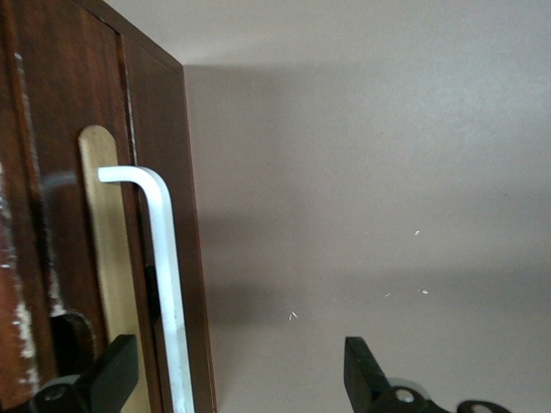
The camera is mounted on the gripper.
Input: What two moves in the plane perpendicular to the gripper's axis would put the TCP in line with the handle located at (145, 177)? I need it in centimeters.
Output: Move the gripper 4.6 centimeters to the left and 8.3 centimeters up.
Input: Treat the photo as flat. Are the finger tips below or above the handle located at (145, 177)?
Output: In the photo, the finger tips are below the handle located at (145, 177).
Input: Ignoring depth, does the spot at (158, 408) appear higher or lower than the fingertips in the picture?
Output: In the picture, the spot at (158, 408) appears lower than the fingertips.
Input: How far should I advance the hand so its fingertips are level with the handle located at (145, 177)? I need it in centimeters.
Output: Around 1.3 centimeters to go.
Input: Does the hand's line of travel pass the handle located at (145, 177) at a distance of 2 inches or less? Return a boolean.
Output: false
